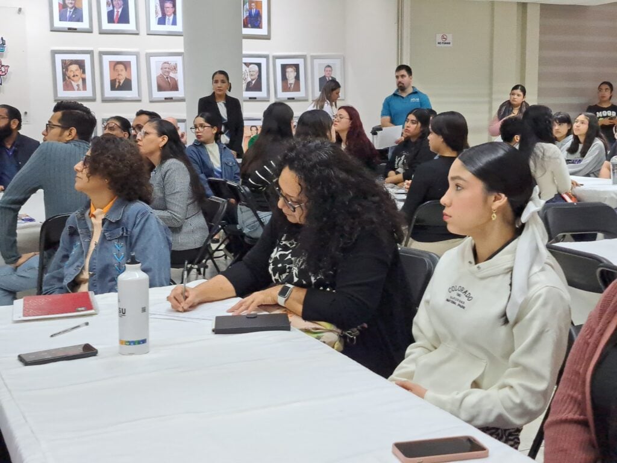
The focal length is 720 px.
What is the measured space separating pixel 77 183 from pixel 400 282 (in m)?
1.44

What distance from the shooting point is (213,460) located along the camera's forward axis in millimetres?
1284

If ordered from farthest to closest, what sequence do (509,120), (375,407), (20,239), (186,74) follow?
(186,74) → (509,120) → (20,239) → (375,407)

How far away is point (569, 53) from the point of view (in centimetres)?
1138

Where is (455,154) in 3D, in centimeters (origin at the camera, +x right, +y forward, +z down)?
(92, 455, -48)

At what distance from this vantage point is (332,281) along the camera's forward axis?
2.35 metres

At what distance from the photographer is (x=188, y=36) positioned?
730cm

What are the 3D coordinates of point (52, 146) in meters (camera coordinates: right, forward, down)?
(-1.37, 3.87, -0.46)

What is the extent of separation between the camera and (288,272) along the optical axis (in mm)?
2525

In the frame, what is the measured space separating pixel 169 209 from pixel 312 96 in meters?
5.41

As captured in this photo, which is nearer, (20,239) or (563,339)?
(563,339)

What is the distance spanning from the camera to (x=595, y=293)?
3.38 meters

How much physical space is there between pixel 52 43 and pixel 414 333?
732cm

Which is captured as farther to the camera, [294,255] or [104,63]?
[104,63]

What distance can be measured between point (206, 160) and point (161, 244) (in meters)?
3.30

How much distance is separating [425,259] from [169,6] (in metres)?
7.11

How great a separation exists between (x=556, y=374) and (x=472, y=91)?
9.47 m

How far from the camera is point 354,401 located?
1549mm

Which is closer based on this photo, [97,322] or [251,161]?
[97,322]

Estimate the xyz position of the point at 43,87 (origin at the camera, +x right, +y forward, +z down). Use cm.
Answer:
(-302, 824, -165)

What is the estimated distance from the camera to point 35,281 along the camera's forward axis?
363cm

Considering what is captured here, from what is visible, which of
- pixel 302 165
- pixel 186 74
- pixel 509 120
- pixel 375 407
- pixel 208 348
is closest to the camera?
pixel 375 407

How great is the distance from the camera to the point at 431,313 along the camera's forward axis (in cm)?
207
